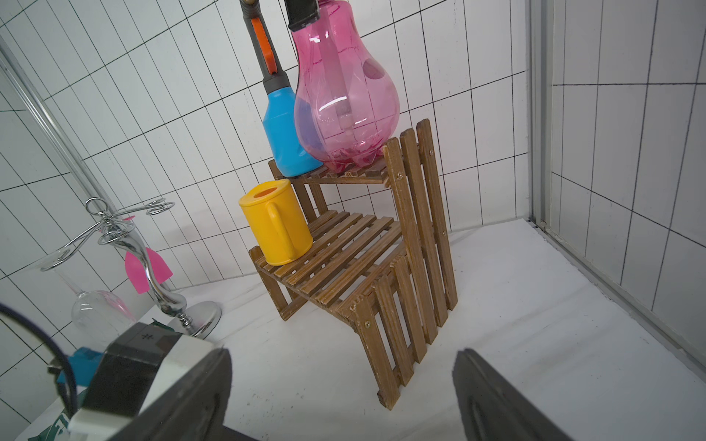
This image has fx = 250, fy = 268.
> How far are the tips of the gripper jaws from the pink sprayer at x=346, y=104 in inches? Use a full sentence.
The pink sprayer at x=346, y=104 lies roughly 10.5 inches from the fingertips.
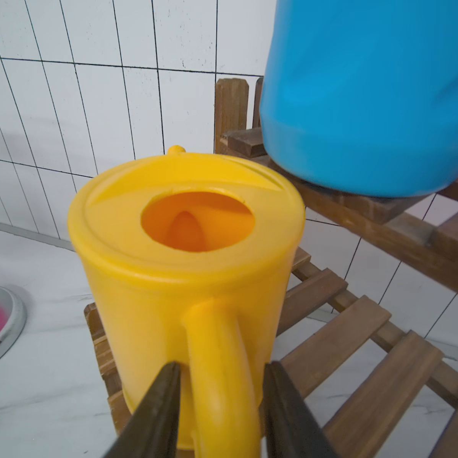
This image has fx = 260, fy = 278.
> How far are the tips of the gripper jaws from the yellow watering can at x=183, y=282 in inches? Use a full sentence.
The yellow watering can at x=183, y=282 lies roughly 1.7 inches from the fingertips.
